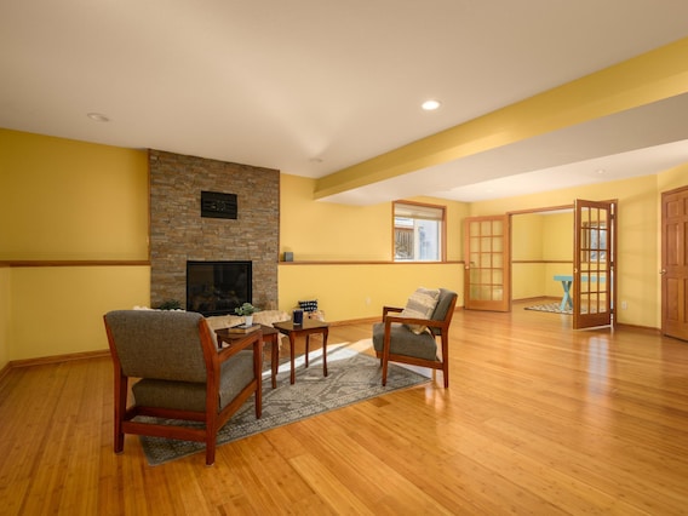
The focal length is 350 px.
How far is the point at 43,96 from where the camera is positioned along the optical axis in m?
3.18

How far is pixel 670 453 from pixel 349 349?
3.11 metres

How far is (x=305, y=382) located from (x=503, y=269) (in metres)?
5.80

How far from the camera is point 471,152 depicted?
3.35 metres

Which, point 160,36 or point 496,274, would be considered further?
point 496,274

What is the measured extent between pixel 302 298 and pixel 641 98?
473 cm

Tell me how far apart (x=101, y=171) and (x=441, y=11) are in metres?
4.40

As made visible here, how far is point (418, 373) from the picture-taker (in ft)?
11.5

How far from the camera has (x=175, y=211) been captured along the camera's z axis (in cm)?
478

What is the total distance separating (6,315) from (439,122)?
4.98 meters

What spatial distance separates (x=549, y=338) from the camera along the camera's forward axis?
496cm

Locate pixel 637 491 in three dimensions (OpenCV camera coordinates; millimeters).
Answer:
(1500, 1189, 1705)

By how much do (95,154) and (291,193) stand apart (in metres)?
2.60

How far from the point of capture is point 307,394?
303 centimetres

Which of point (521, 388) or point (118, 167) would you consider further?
point (118, 167)

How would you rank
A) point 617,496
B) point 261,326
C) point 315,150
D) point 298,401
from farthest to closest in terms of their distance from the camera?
point 315,150 > point 261,326 > point 298,401 > point 617,496

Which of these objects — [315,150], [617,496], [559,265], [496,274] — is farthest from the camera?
[559,265]

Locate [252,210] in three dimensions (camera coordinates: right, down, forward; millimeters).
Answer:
(-1388, -732, 5383)

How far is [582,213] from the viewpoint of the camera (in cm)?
580

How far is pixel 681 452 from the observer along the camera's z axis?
79.6 inches

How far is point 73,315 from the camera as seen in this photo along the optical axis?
4.21 m

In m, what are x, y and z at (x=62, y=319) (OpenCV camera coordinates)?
(-3.24, 0.71, 4.16)
